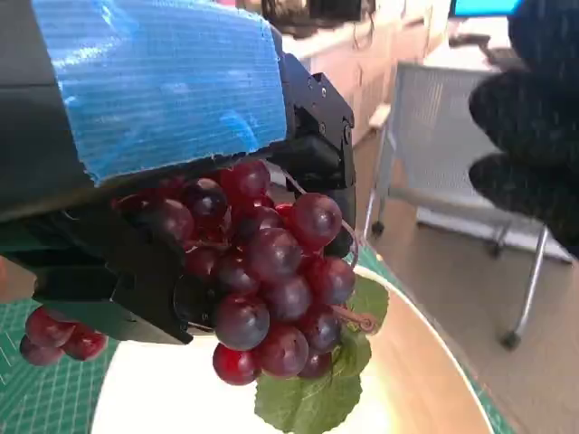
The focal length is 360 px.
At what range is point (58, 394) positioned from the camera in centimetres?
29.0

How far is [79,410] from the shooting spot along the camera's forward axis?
0.906ft

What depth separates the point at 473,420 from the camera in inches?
8.59

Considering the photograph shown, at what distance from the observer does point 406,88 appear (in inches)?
35.65

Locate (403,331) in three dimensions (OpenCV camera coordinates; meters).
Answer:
(0.088, 0.086, 0.272)

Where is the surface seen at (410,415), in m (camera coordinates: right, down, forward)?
(0.086, 0.138, 0.248)

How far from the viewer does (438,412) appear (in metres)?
0.24

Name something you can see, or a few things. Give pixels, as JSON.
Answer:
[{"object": "green leaf", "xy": [316, 388]}]

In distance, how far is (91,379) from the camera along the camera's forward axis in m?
0.30

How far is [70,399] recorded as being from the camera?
0.29 metres

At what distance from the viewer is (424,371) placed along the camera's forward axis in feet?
0.83
